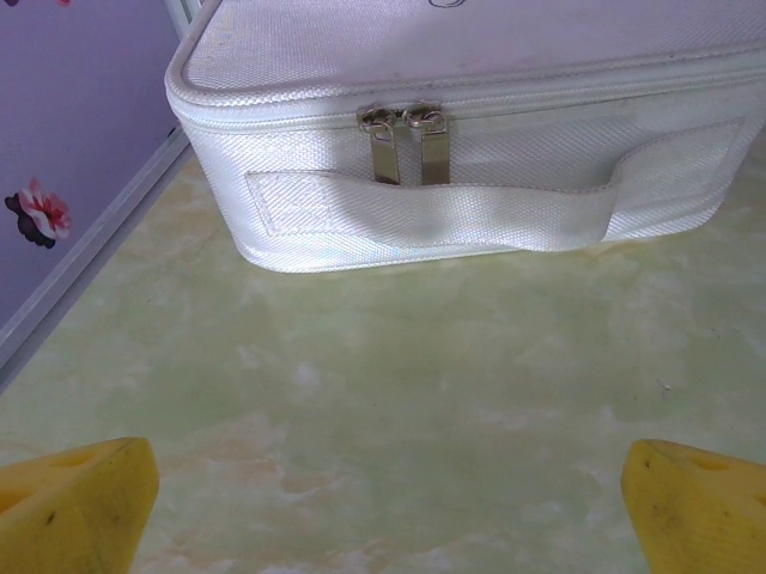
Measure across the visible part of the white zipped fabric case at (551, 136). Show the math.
True size ≈ 22.1 cm
Edges: (188, 136), (755, 136)
Size in the image = 755 - 188 = 567 px
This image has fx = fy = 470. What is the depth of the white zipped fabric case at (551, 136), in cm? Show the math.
Depth = focal length · true size / size in the image = 470 · 22.1 / 567 = 18.3 cm
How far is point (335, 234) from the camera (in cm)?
20.1
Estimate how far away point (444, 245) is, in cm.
20.0
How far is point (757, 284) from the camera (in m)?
0.200
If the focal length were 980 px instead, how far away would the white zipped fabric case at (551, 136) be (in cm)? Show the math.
Depth = focal length · true size / size in the image = 980 · 22.1 / 567 = 38.2 cm
